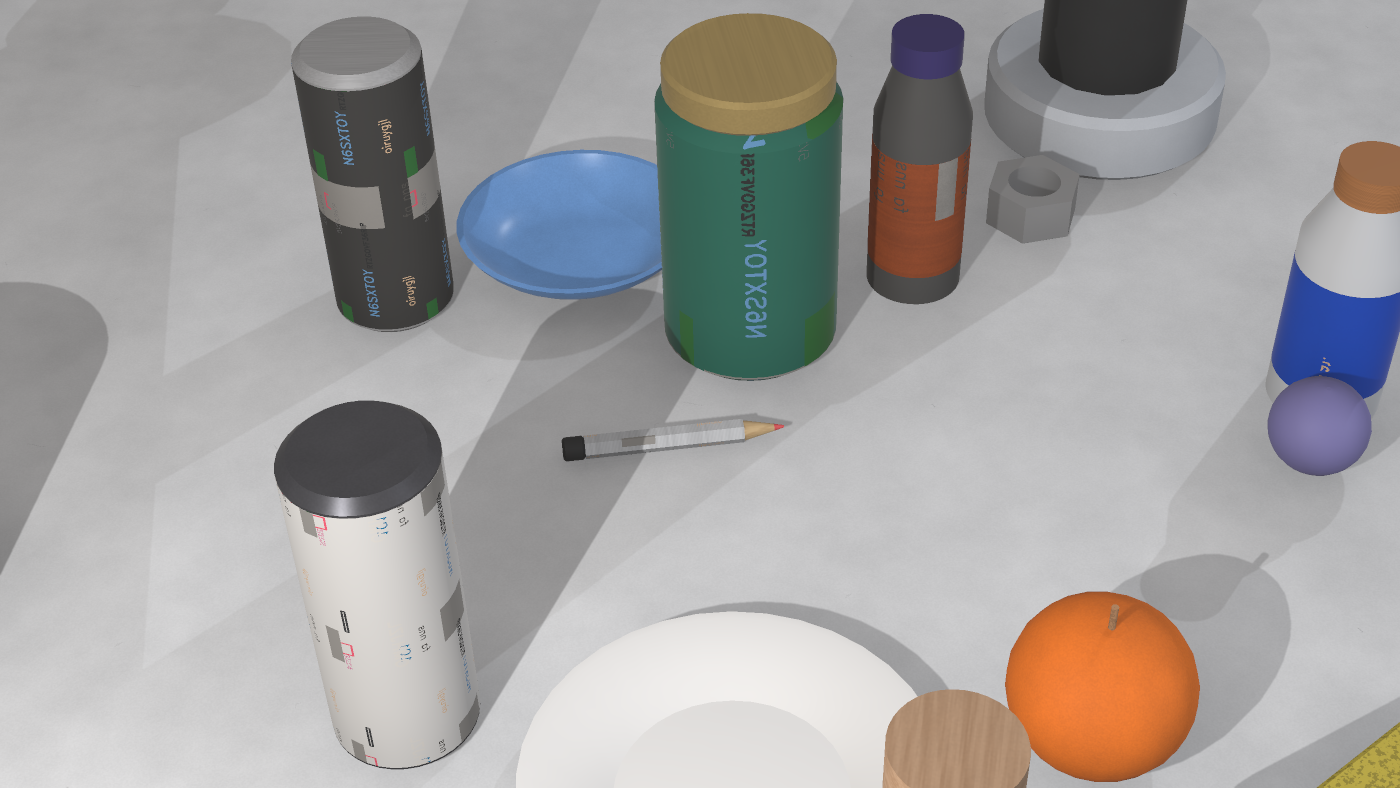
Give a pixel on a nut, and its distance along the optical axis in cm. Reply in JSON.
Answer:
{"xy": [1032, 199], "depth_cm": 89.9}

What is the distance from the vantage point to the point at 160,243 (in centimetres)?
92.3

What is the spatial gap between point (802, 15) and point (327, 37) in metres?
0.34

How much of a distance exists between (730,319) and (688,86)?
10.6 cm

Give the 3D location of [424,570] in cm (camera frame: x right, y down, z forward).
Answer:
(-8.9, 5.7, 62.9)

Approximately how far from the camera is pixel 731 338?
0.82 m

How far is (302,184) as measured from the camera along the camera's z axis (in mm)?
956

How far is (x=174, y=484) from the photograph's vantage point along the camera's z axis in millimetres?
800

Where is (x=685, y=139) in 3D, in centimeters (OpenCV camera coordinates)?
(-0.6, -9.9, 76.2)

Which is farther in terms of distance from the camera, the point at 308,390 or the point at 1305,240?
the point at 308,390

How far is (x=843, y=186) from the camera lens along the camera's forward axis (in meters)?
0.94

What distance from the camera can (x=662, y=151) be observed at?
78.1 centimetres

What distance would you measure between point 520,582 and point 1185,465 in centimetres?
27.3

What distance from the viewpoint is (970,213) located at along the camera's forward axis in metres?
0.93

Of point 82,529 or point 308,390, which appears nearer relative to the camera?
point 82,529

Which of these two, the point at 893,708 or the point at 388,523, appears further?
the point at 893,708

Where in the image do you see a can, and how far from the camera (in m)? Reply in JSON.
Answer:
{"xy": [375, 171], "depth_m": 0.808}

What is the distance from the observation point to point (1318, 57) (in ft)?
3.35

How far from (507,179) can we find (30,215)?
9.18 inches
